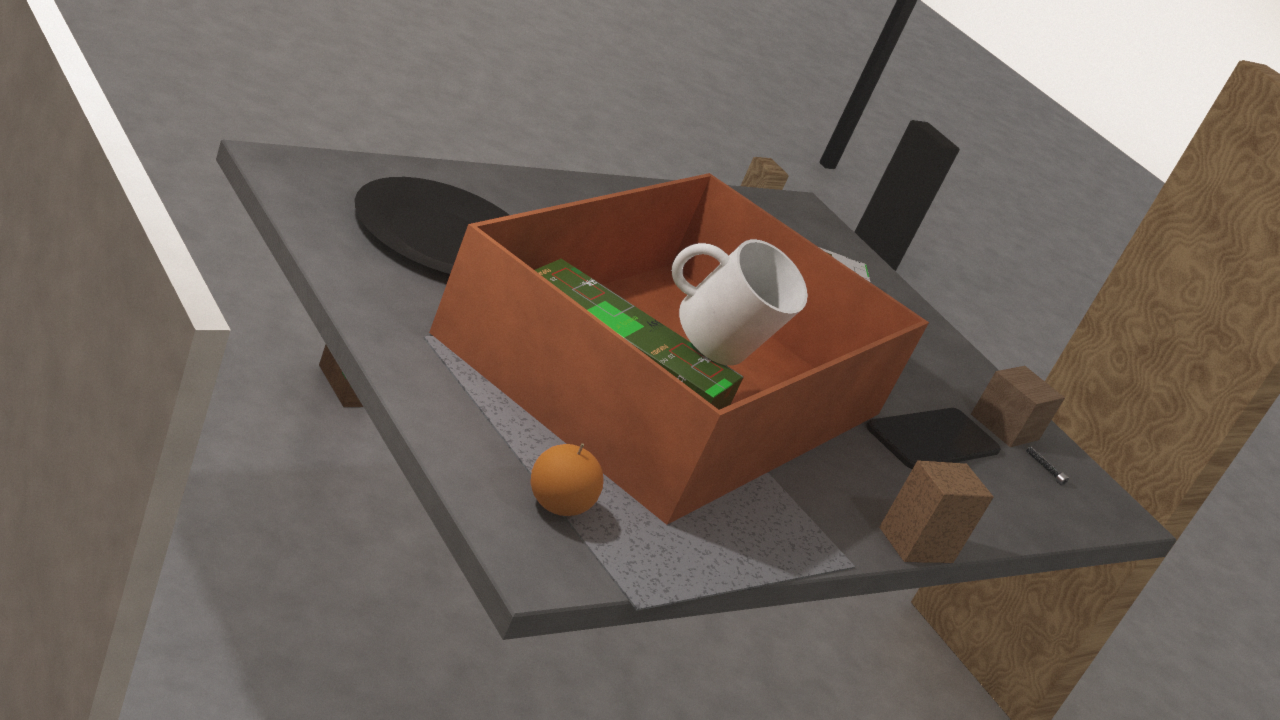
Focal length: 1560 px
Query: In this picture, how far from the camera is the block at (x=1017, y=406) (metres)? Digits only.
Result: 1.70
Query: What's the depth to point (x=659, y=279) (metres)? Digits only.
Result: 1.72
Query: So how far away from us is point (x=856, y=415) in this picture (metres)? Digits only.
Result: 1.59
